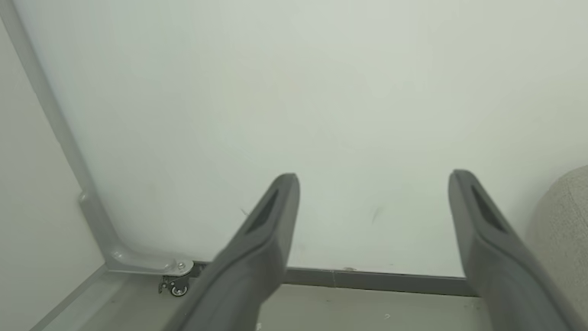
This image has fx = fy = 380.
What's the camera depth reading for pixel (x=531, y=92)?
approx. 474 mm
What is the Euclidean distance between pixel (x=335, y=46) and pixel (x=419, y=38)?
approx. 121 mm
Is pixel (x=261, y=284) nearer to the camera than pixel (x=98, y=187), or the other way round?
pixel (x=261, y=284)
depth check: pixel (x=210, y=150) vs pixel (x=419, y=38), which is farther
pixel (x=210, y=150)
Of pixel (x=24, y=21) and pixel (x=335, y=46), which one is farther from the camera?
pixel (x=24, y=21)
